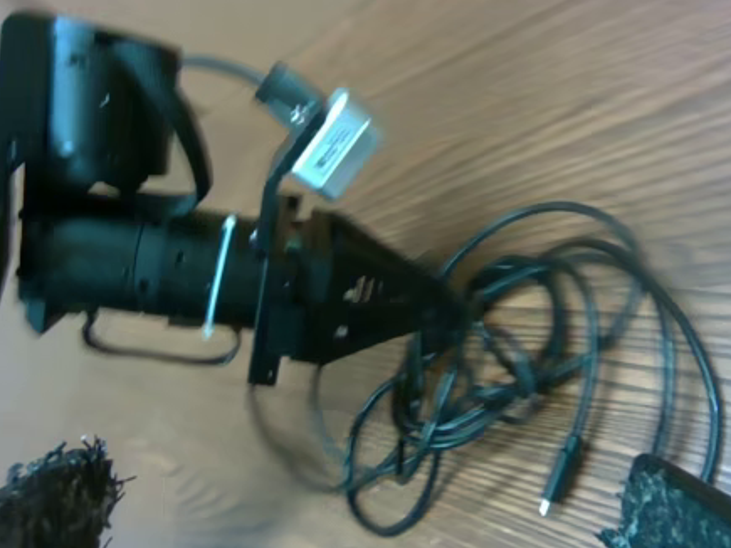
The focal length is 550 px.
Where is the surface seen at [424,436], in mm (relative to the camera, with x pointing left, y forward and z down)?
(-31, 288, 86)

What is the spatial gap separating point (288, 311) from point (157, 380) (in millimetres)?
470

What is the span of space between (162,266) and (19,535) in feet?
0.571

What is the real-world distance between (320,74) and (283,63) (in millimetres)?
148

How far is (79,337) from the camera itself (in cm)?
87.9

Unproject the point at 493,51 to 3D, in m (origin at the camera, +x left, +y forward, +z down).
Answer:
(-0.094, 0.400, -0.163)

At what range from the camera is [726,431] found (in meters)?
0.199

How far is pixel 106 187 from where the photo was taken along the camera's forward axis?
24.1 cm

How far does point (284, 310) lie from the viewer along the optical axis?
23.6 centimetres

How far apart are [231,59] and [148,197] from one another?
0.641m

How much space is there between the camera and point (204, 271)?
23.7 cm

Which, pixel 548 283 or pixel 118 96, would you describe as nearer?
pixel 118 96

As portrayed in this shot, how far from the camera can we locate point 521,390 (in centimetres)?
26.7

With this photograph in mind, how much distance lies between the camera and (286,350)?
24.0 cm

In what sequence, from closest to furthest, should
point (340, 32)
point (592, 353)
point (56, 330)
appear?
point (592, 353) < point (340, 32) < point (56, 330)

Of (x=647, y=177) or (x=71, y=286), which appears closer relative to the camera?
(x=71, y=286)

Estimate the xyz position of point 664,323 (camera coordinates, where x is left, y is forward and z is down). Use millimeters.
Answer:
(-128, 231, 21)

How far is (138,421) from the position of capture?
638 millimetres

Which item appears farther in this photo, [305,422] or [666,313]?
[305,422]

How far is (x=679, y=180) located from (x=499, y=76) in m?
0.170

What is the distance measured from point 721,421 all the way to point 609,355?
2.07 inches

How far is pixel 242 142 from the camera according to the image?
2.456ft

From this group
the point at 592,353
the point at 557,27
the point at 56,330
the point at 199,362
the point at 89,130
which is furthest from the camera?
the point at 56,330
